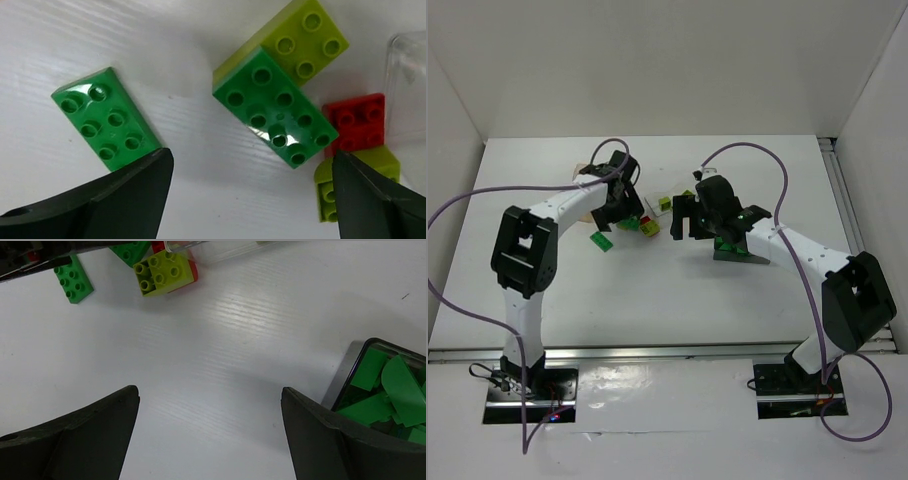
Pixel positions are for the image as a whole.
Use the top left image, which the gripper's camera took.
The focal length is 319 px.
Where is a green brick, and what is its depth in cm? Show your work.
Position in the image: (276, 114)
Endpoints: (254, 131), (299, 89)
Size in pixels = sqrt((299 - 254)^2 + (131 - 89)^2) = 62 px
True size: about 3.0 cm
Distance = focal length * true size / size in pixels = 319 * 3.0 / 62 = 15.4 cm
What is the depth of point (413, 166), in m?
0.223
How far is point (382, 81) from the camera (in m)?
0.187
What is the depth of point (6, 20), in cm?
14.8
